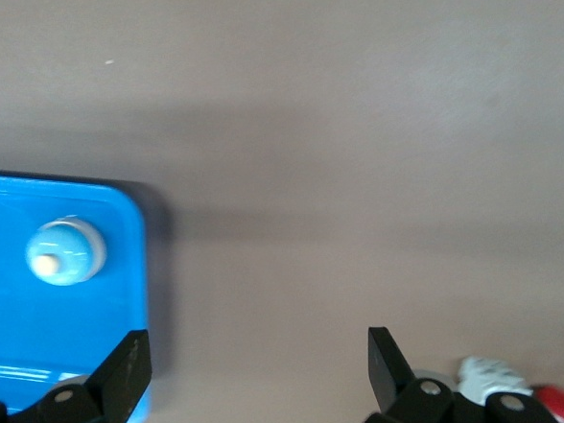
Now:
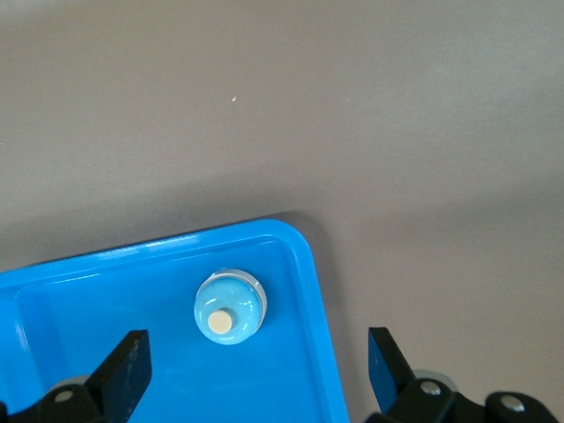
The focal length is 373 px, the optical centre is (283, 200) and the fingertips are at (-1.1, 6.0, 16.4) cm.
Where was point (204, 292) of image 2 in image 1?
[39, 234]
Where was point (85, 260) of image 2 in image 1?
out of view
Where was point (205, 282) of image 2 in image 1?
[47, 224]
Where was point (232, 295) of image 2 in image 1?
[64, 245]
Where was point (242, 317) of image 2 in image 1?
[69, 265]
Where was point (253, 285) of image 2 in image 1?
[93, 239]
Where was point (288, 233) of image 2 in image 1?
[124, 205]
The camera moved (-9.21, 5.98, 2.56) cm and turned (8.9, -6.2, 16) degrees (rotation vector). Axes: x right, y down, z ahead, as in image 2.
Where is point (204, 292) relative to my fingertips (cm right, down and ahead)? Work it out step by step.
Match in image 1: (39, 234)
Lens distortion: small
Without the rotation = (39, 234) rotated by (-8.9, 6.2, -16) degrees = (110, 349)
Parallax in x = 110 - 204 = -94 px
Pixels from centre = 110 - 283 = -173 px
Depth = (focal length × move right - pixels from centre × move ahead) / parallax = (373 × (-9.21) - (-173) × 2.56) / (-94) = (-3435.33 - (-442.88)) / (-94) = -2992.45 / (-94) = 31.8 cm
Right of the camera = (x - centre x) × depth / focal length = (204 - 283) × 31.8 / 373 = -6.7 cm
Down from the camera = (y - centre y) × depth / focal length = (292 - 200) × 31.8 / 373 = 7.8 cm
From the fingertips = (right, down, depth) - fingertips = (-6.7, 7.8, 31.8) - (-1.1, 6.0, 16.4) = (-5.6, 1.8, 15.4) cm
If I closed now, would that point be between the fingertips? no
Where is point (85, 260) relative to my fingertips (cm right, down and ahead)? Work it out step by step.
Match in image 1: out of view, so can't triangulate
Depth ≈ 32.5 cm
Right of the camera ≈ -17.4 cm
Down from the camera ≈ 5.3 cm
From the fingertips = (right, down, depth) - fingertips = (-17.4, 5.3, 32.5) - (-1.1, 6.0, 16.4) = (-16.3, -0.7, 16.1) cm
If I closed now, would that point be between the fingertips? no
